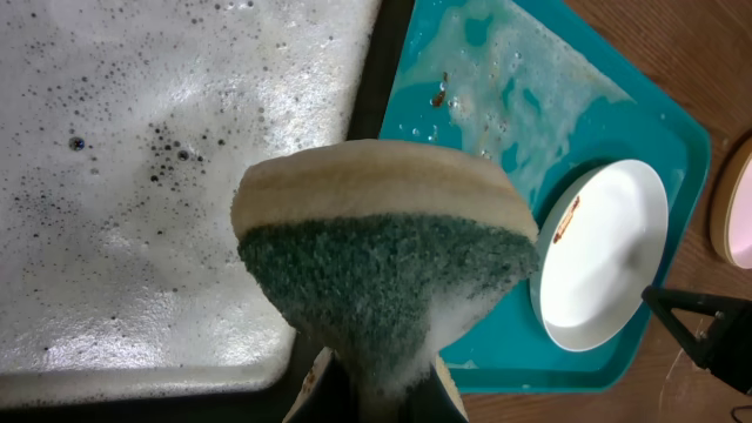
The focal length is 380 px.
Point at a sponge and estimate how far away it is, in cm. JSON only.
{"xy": [388, 254], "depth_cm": 6.9}
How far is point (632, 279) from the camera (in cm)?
40.9
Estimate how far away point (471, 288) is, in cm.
7.5
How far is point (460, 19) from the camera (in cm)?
24.7
